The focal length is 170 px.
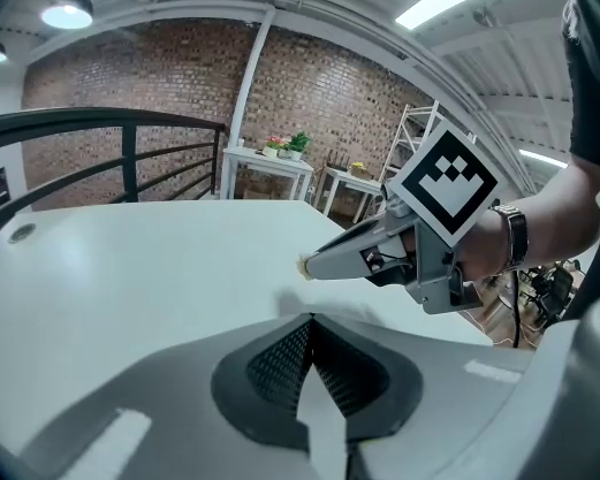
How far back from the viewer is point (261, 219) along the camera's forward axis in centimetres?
37.8

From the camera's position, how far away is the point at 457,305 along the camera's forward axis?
124mm

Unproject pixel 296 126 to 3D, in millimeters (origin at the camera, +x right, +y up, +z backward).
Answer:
(-62, 1429, -1935)

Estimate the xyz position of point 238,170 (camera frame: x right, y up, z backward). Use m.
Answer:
(-0.810, 0.898, -2.135)

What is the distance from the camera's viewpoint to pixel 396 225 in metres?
0.12

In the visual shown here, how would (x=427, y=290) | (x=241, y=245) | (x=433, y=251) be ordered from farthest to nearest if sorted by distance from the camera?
1. (x=241, y=245)
2. (x=427, y=290)
3. (x=433, y=251)

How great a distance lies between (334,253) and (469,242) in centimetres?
11.3

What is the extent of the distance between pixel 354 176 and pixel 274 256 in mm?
1956

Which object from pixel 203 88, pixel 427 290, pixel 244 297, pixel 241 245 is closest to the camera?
pixel 427 290

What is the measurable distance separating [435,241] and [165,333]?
0.24 m

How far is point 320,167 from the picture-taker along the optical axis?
2.25m

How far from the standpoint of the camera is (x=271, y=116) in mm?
1840

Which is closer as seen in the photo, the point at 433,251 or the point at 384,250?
the point at 433,251

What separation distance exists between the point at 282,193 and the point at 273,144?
3.359ft

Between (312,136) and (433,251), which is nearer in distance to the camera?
(433,251)

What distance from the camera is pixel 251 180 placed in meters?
2.22

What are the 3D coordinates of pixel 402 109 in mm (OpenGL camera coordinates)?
(1462, 1889, -1889)

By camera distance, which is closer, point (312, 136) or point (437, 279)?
point (437, 279)

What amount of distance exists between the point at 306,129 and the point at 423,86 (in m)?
2.00

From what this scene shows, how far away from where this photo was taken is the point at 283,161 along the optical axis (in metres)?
1.45

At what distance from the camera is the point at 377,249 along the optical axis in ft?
0.44

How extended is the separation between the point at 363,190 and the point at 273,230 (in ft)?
6.14

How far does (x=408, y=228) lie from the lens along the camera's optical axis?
11.6 centimetres
